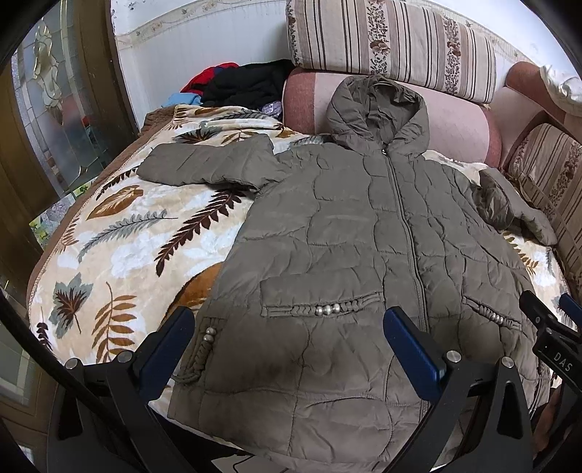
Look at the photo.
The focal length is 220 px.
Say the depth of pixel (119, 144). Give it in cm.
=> 80.8 centimeters.
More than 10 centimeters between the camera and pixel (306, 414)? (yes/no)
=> Yes.
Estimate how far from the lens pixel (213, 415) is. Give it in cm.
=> 15.0 centimeters.
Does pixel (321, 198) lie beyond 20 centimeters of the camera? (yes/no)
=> Yes.
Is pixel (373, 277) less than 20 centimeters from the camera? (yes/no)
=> No.
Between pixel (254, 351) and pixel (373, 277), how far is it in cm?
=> 15.9 centimeters.
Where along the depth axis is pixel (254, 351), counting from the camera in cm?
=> 19.8 centimeters.
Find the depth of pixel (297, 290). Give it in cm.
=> 24.5 centimeters.
